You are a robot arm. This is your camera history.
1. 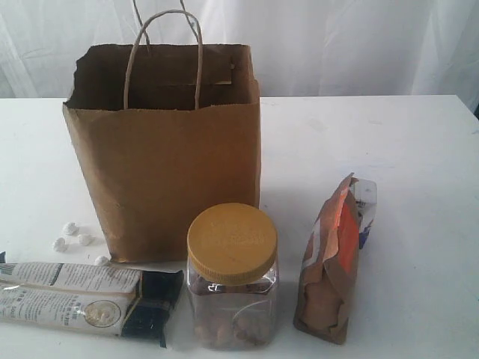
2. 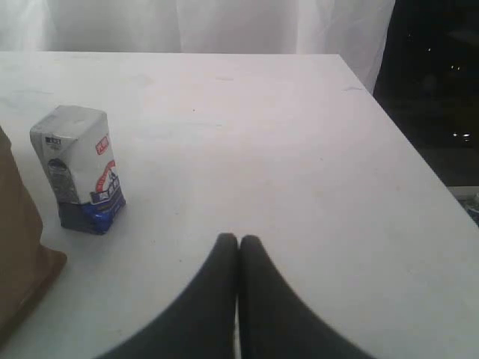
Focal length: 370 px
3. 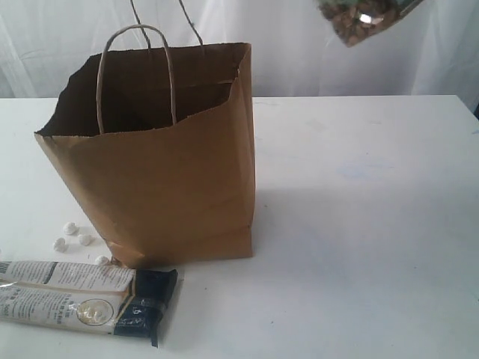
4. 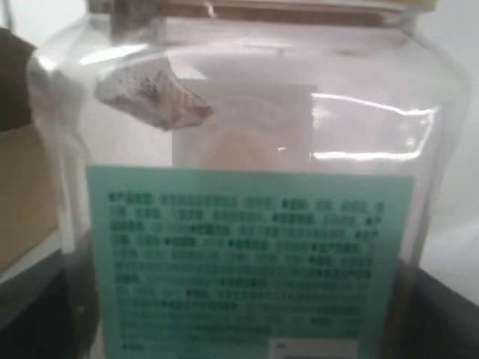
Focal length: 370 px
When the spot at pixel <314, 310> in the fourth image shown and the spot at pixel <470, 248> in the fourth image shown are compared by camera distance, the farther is the spot at pixel <470, 248> in the fourth image shown.
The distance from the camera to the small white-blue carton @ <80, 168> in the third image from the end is thirty centimetres.
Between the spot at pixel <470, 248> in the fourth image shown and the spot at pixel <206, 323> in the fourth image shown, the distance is seventy-two centimetres.
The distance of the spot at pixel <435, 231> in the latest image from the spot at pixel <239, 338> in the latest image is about seventy centimetres.
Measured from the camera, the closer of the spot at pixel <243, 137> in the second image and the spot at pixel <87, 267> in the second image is the spot at pixel <87, 267> in the second image.
